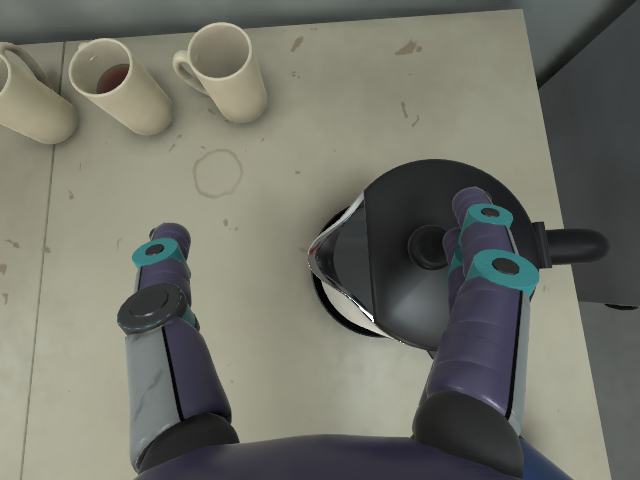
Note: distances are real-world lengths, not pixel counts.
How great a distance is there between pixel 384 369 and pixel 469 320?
1.117 feet

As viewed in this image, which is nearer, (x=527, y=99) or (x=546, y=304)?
(x=546, y=304)

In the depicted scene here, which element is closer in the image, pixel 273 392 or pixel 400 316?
pixel 400 316

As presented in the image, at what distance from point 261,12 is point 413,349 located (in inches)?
22.27

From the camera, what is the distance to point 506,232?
82 millimetres

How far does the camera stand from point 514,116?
1.325ft

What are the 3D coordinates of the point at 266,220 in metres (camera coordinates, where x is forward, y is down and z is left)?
(0.391, -0.028, 0.078)

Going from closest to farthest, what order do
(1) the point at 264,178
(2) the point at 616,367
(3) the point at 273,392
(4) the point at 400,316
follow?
(4) the point at 400,316 → (3) the point at 273,392 → (1) the point at 264,178 → (2) the point at 616,367

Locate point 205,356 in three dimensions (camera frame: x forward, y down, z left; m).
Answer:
(0.068, 0.029, 0.029)

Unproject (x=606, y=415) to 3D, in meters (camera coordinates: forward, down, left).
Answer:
(1.059, 0.691, -1.127)

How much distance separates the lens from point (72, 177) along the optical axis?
1.345 ft

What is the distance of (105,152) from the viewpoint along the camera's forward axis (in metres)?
0.41

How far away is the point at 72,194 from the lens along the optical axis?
0.41 m

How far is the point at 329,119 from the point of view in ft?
1.35

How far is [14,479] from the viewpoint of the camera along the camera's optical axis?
35.0cm

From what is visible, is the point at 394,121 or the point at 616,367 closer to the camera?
the point at 394,121

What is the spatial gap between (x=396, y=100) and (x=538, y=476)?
0.48 m

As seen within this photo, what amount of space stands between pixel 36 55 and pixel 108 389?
54.3 centimetres

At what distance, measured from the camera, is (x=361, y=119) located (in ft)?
1.35

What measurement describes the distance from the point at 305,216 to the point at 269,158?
105 mm

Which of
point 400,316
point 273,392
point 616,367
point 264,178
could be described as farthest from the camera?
point 616,367

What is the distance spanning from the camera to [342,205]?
39.1 cm

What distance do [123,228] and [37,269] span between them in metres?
0.14
